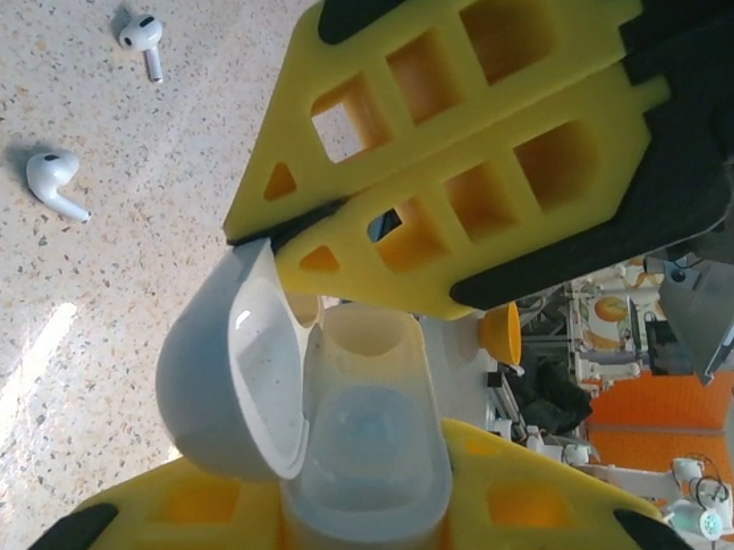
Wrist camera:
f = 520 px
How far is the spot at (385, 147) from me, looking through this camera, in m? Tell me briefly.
Roughly 0.072 meters.
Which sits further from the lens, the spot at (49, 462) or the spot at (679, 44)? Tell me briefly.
The spot at (49, 462).
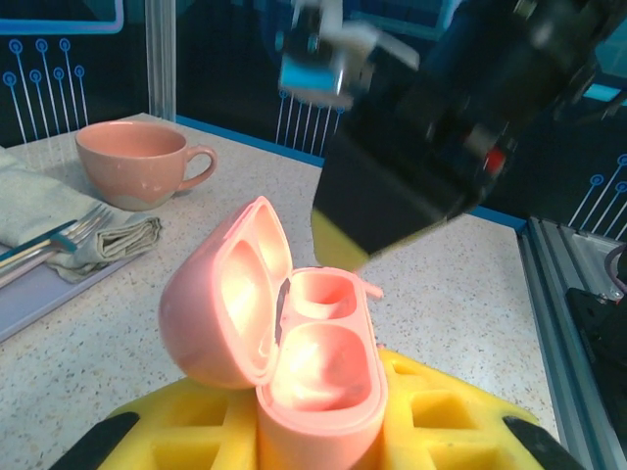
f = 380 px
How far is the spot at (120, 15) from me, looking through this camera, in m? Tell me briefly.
Roughly 0.631 meters.
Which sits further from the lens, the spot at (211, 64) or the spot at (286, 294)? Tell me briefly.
The spot at (211, 64).
